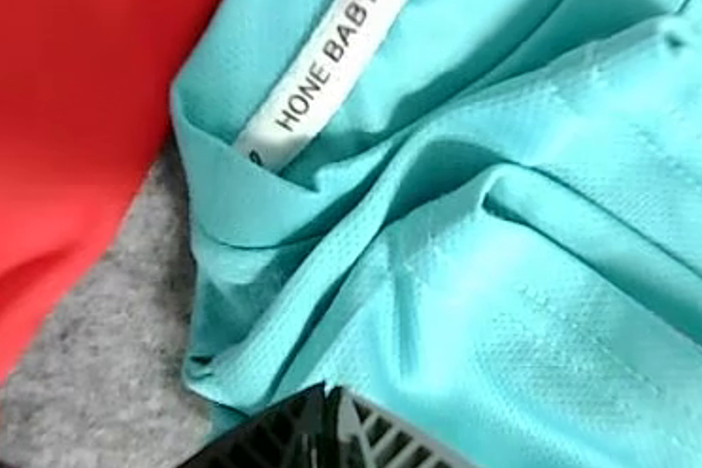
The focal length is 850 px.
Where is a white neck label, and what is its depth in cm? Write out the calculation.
Location: (334, 57)
Endpoints: (328, 5), (378, 45)
Size in pixels = √((378 - 328)² + (45 - 5)²) = 64 px
Real size ≈ 1.1 cm
Depth = focal length × real size / size in pixels = 850 × 1.1 / 64 = 14.6 cm
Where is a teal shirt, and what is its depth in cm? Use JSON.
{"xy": [606, 227], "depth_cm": 16.1}
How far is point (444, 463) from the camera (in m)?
0.109
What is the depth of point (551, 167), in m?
0.157
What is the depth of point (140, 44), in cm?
14.6
